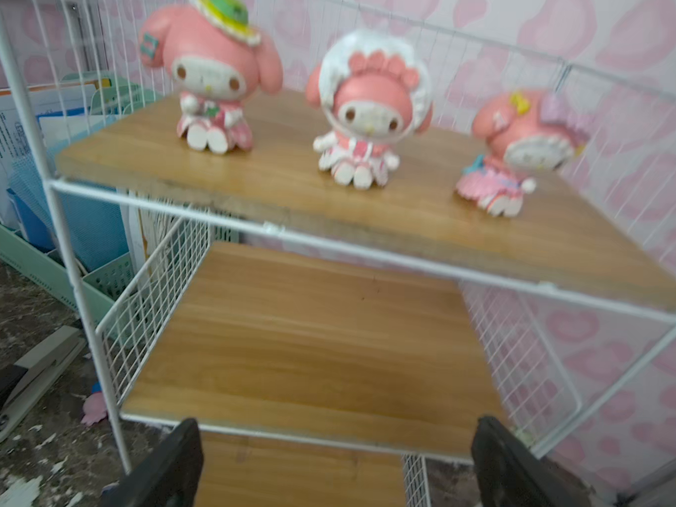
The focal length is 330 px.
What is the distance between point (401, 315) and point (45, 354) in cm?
47.3

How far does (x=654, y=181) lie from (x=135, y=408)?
1.764 feet

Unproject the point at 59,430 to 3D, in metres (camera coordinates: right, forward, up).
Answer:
(-0.354, 0.427, -0.209)

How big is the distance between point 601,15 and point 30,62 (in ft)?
2.956

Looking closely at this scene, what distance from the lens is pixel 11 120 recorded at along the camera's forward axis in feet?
1.681

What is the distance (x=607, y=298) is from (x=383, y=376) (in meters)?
0.173

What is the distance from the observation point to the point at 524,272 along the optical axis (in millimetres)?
150

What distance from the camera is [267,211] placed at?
140 mm

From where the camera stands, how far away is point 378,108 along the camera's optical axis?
0.465ft

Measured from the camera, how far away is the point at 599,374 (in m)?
0.485

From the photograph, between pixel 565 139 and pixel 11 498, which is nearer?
pixel 565 139

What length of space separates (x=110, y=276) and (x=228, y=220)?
1.683 feet

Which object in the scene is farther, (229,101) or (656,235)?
(656,235)

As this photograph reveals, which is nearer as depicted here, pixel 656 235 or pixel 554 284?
pixel 554 284

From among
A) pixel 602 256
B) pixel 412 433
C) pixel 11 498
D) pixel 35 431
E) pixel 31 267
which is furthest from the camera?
pixel 31 267

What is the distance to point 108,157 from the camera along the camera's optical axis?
136 millimetres

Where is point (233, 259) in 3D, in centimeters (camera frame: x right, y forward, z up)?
(-11.2, 35.9, -0.6)

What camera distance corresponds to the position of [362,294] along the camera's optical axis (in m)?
0.354

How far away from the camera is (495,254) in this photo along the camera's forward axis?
14.8cm

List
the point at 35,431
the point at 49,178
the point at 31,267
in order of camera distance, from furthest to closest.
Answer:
the point at 31,267, the point at 35,431, the point at 49,178

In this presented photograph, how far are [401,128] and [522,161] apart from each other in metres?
0.060

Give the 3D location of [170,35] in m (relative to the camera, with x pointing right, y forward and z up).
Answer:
(-0.068, 0.133, 0.082)

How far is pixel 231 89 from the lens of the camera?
142 millimetres
